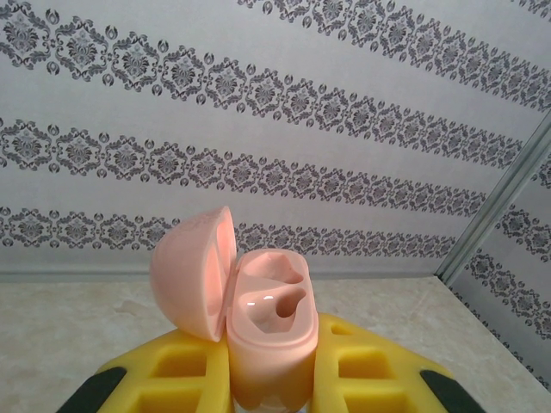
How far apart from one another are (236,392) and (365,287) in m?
0.72

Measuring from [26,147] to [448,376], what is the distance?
20.83 inches

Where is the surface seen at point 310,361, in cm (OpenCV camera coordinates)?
(0.8, 3.1, 7.0)

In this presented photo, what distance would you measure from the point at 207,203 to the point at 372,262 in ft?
1.46

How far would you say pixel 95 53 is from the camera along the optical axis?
1.335 ft

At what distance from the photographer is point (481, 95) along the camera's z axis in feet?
2.07

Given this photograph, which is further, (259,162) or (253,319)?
(259,162)

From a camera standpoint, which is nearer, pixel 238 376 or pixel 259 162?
pixel 238 376

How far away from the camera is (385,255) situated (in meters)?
0.81

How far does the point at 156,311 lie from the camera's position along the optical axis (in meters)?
0.53

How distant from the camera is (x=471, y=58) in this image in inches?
22.77

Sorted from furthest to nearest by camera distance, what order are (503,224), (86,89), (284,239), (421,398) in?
(503,224) → (284,239) → (86,89) → (421,398)

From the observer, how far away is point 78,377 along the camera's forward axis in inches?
16.23

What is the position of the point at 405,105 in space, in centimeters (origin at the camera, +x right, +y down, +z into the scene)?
(23.7, -18.2, 59.0)

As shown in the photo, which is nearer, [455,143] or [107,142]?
[107,142]

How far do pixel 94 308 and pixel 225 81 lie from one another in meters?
0.38

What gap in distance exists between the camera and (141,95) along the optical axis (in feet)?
1.47

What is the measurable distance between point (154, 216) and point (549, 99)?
813 mm

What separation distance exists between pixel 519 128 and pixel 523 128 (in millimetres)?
13

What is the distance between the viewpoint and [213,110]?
1.611ft

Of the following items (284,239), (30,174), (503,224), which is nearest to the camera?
(30,174)

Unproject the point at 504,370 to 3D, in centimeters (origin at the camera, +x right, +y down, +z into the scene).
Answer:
(45.4, 31.2, 64.8)

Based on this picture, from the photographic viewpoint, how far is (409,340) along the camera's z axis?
0.64 meters
